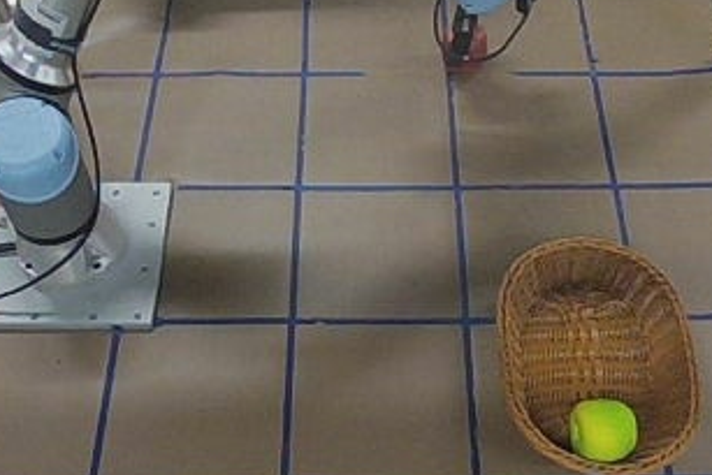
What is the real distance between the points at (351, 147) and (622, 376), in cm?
55.5
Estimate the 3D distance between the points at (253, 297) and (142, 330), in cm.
15.9
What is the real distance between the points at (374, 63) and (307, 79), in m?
0.12
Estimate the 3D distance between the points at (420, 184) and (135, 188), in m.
0.43
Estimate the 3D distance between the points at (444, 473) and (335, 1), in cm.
90.7
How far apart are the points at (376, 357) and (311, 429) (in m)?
0.14
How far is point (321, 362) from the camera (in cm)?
114.9
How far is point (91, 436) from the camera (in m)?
1.10
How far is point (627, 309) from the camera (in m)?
1.16
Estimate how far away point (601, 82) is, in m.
1.40
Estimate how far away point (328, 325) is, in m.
1.18
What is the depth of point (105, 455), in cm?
108.6
